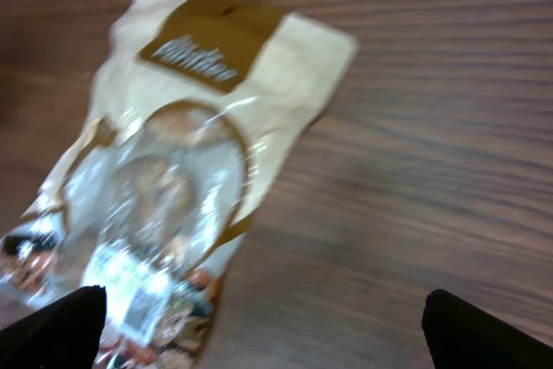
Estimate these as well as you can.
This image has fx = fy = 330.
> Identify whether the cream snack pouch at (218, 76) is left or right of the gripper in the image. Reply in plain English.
Relative to the end effector, the cream snack pouch at (218, 76) falls on the left.
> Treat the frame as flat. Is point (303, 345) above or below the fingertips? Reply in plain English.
Point (303, 345) appears below the fingertips in the frame.
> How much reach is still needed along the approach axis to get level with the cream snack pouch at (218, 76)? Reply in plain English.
Along where the gripper points, the separation between its tips and the cream snack pouch at (218, 76) is 11.8 cm.
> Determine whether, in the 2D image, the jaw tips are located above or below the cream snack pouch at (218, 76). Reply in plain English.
In the 2D image, the jaw tips are below the cream snack pouch at (218, 76).
